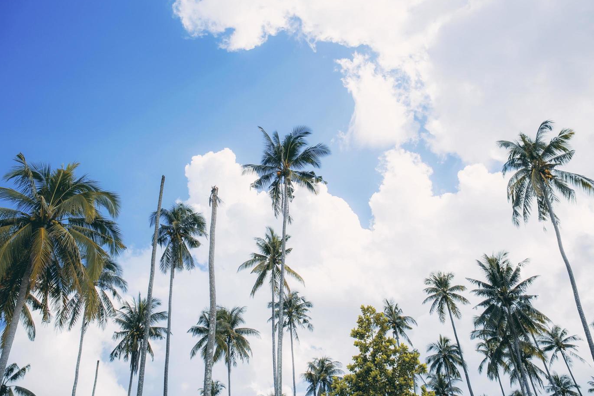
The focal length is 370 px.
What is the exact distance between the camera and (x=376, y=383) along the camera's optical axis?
17320 millimetres

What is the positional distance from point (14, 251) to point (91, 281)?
278 centimetres

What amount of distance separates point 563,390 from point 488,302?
30342 millimetres

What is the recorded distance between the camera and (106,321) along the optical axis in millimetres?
17541

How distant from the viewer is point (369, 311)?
1935cm

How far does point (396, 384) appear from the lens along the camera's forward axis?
17.2 meters

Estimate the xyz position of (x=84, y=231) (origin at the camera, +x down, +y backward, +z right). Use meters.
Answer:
(1.42, -15.42, -8.99)

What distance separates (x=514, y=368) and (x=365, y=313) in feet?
90.2

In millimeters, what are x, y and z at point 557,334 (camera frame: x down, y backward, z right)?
(15493, -42641, 29659)

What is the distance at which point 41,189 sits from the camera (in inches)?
580

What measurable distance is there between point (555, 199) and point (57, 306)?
27.7 meters

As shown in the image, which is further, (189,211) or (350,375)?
(189,211)

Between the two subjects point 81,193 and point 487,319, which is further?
point 487,319

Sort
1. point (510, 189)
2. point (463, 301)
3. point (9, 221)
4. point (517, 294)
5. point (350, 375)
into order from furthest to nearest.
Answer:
1. point (463, 301)
2. point (517, 294)
3. point (510, 189)
4. point (350, 375)
5. point (9, 221)

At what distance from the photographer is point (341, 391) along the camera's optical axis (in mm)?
17769

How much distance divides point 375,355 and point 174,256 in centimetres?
1654

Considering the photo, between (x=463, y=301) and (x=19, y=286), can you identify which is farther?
(x=463, y=301)

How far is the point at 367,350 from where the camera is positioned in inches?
719

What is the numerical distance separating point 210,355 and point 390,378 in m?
8.38

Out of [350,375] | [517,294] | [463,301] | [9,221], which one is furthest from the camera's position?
[463,301]

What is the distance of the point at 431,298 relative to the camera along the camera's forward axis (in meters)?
37.7

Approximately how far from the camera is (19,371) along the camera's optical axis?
3313 centimetres

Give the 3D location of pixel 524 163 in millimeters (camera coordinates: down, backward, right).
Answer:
(-2190, -23420, 14341)
